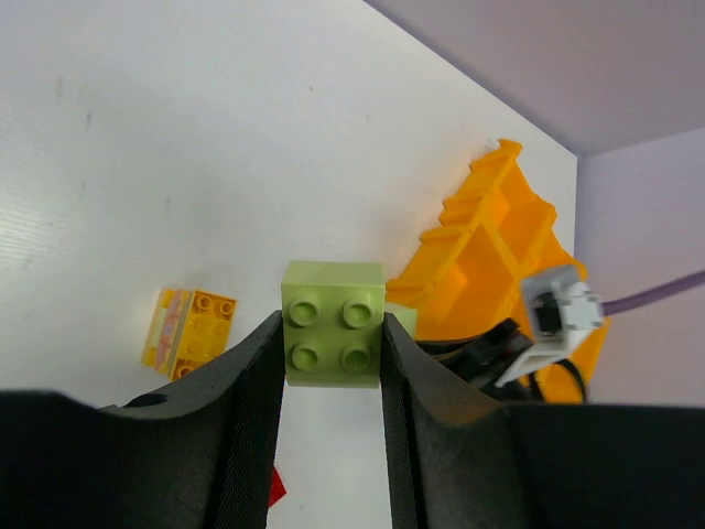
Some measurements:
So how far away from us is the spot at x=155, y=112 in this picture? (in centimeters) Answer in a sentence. Measured from the camera, the spot at x=155, y=112 is 37.6 centimeters away.
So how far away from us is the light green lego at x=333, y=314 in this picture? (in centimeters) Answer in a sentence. Measured from the camera, the light green lego at x=333, y=314 is 13.1 centimeters away.
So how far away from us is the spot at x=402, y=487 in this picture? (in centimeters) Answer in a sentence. Measured from the camera, the spot at x=402, y=487 is 8.7 centimeters away.
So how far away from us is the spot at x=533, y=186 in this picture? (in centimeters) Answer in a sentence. Measured from the camera, the spot at x=533, y=186 is 73.9 centimeters away.
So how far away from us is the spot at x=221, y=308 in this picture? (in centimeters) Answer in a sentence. Measured from the camera, the spot at x=221, y=308 is 30.2 centimeters away.
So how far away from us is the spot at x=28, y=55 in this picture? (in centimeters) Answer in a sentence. Measured from the camera, the spot at x=28, y=55 is 32.3 centimeters away.
